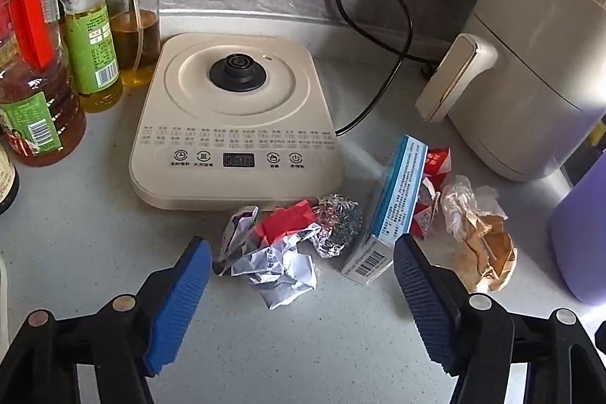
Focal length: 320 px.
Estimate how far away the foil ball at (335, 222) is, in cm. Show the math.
Actual size ≈ 4.4 cm
Opposite edges: (329, 258), (340, 195)
Size in the image = √((340 - 329)² + (258 - 195)²) = 64 px
Depth = focal length × actual size / size in the image = 320 × 4.4 / 64 = 22.0 cm
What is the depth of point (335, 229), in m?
0.207
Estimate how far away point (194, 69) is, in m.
0.300
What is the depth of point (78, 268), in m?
0.179
